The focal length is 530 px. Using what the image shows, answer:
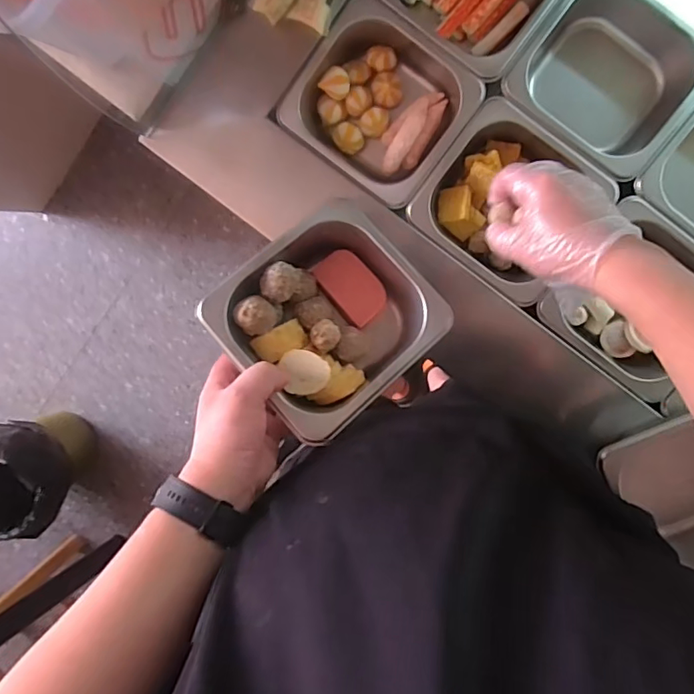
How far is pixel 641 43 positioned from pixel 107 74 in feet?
1.912

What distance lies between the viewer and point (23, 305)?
1474 millimetres

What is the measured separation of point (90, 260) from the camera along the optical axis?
4.705ft

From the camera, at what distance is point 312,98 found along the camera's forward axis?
0.574m

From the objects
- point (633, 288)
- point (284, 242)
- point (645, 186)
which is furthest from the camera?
point (645, 186)

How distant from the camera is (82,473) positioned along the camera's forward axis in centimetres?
162.1

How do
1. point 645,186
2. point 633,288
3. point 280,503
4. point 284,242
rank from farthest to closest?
1. point 645,186
2. point 284,242
3. point 280,503
4. point 633,288

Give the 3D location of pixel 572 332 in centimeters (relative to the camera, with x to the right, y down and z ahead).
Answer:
(24.9, -1.9, 56.3)

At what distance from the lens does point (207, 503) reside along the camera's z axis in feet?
1.344

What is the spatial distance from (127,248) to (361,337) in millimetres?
1139

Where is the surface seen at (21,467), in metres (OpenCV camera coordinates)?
(-0.717, 0.255, 1.275)

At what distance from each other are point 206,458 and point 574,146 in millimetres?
465

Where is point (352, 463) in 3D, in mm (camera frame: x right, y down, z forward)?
(6, 80, 388)

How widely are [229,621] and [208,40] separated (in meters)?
0.532

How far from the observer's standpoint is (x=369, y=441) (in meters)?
0.408

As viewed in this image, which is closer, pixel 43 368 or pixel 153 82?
pixel 153 82

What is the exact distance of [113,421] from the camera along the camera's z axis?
5.052 ft

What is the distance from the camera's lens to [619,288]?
35.9cm

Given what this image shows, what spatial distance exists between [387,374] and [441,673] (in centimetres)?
26.5

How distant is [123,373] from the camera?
149.8cm

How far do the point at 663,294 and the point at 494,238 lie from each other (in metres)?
0.145

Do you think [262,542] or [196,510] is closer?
[262,542]
